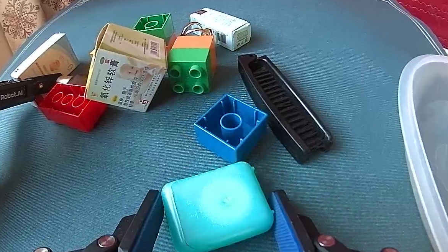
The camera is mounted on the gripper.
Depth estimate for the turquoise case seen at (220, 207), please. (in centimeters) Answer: Around 10.6 centimeters
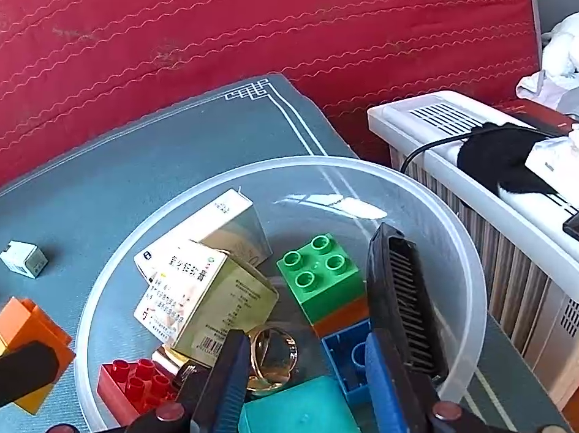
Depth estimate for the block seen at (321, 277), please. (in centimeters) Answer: Around 17.2 centimeters
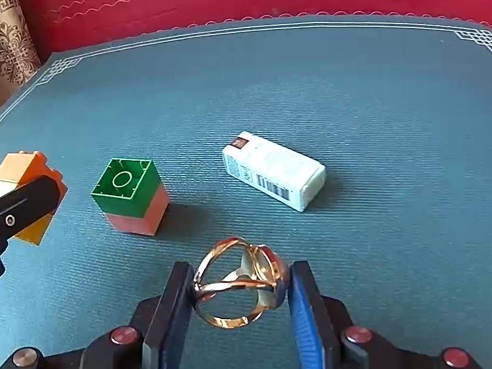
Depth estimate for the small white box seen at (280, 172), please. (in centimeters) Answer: Around 20.0 centimeters
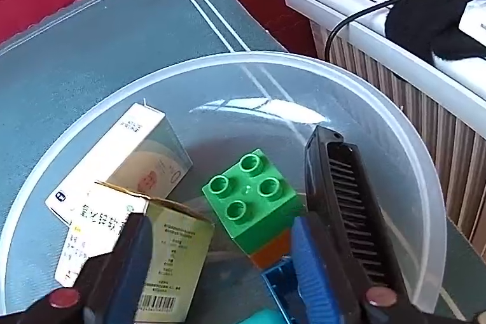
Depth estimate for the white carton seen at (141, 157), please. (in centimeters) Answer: Around 19.3 centimeters
